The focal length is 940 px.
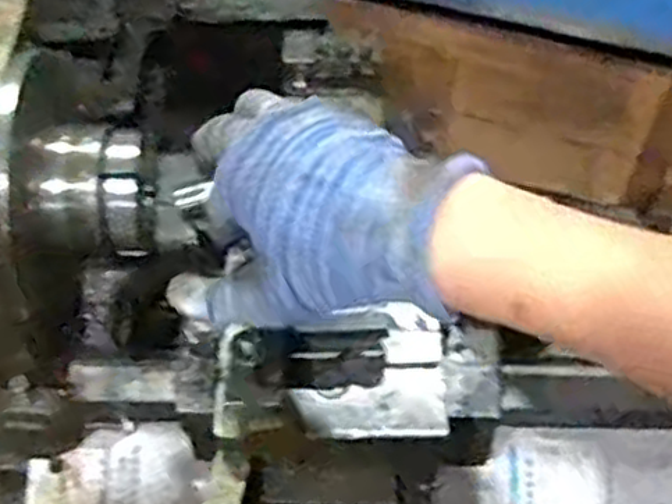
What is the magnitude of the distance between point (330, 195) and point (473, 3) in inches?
14.33

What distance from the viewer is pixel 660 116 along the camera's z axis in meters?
0.70

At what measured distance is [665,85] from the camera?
67.5 cm

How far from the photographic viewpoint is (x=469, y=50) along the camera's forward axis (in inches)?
27.72

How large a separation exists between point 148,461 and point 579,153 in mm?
404

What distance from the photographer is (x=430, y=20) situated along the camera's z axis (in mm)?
692

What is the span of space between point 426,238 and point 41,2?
1.472 ft

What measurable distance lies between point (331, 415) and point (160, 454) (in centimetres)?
21.5

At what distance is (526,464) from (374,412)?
7.58 inches

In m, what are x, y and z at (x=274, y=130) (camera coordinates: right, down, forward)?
(-0.024, -0.048, 0.366)

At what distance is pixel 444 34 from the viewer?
2.292 ft

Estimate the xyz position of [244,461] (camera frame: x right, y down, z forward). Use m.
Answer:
(-0.046, 0.104, 0.463)

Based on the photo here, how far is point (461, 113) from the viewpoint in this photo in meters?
0.74

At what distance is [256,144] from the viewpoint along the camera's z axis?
365mm

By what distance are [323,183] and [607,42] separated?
36.7 centimetres

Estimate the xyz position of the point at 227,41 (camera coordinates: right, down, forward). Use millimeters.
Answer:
(-114, -218, 967)

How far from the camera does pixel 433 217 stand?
1.120 feet

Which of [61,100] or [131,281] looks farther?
[61,100]

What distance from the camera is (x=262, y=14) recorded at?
0.96 metres

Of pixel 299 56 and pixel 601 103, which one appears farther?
pixel 601 103
